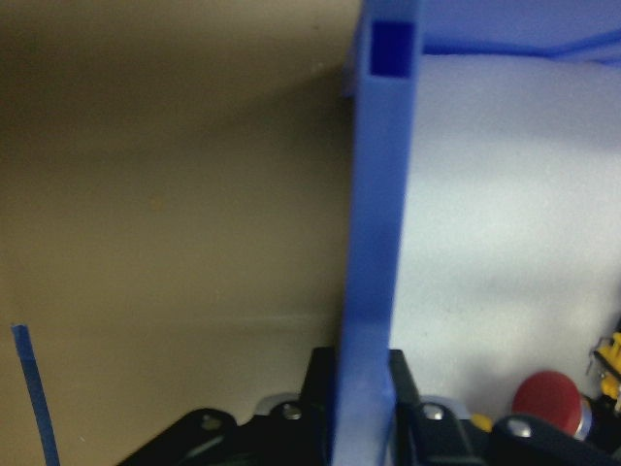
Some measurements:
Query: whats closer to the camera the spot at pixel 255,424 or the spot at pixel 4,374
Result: The spot at pixel 255,424.
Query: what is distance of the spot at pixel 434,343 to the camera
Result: 22.8 cm.
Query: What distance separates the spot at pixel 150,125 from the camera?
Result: 23.2 cm.
